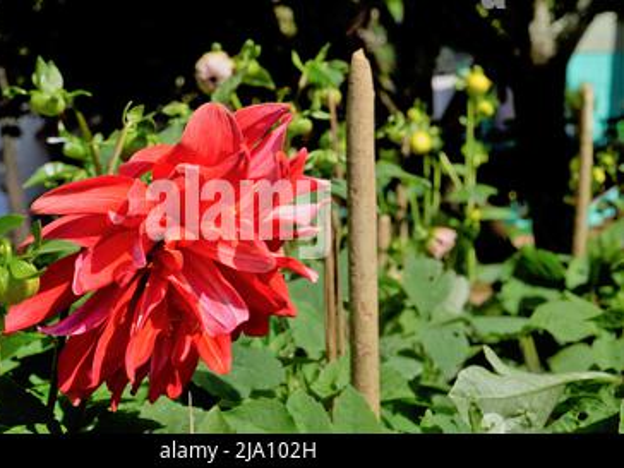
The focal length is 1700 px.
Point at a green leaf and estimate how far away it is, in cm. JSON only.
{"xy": [511, 395], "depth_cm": 126.3}
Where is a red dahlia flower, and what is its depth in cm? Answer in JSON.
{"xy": [174, 259], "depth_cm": 113.9}
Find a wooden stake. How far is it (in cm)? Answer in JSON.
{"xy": [364, 232], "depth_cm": 132.7}
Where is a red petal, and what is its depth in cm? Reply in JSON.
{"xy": [86, 196], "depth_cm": 113.6}
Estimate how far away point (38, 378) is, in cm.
141.8
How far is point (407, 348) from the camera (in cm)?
169.0
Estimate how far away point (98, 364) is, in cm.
114.9
